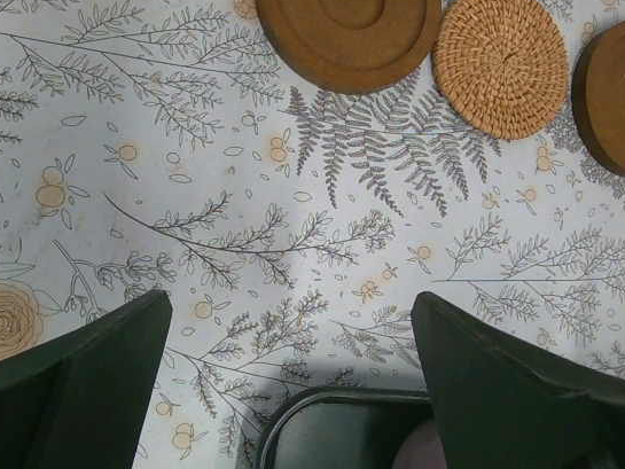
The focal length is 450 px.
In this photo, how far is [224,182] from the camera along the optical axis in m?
0.238

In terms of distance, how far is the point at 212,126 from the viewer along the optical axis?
0.777 feet

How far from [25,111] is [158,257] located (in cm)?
9.4

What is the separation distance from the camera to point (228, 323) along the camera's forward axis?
0.237 metres

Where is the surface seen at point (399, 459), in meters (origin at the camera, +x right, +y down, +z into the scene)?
(0.050, 0.128, 0.251)

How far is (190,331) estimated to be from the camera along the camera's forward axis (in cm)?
23.1

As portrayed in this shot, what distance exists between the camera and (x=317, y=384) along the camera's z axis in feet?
0.824

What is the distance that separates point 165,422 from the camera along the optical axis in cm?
22.6

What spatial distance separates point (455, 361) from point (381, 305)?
15.4 centimetres

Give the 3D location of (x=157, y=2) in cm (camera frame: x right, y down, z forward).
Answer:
(-8.0, -12.0, 23.0)

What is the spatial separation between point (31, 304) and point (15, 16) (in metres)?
0.138

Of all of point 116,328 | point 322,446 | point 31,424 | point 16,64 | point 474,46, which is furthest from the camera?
point 474,46

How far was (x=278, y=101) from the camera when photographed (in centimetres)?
24.8

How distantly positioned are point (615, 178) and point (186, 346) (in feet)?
1.019

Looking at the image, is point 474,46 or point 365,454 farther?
point 474,46

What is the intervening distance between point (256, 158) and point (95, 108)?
8.4cm

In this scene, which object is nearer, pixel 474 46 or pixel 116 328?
pixel 116 328

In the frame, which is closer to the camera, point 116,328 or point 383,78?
point 116,328

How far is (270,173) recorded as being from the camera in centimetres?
24.6

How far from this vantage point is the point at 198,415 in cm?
23.1

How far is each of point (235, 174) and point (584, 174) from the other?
0.787 ft

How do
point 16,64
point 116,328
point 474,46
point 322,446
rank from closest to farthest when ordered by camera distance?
point 116,328 → point 16,64 → point 322,446 → point 474,46

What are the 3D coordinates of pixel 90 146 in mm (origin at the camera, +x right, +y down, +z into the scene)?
(-111, -44, 218)
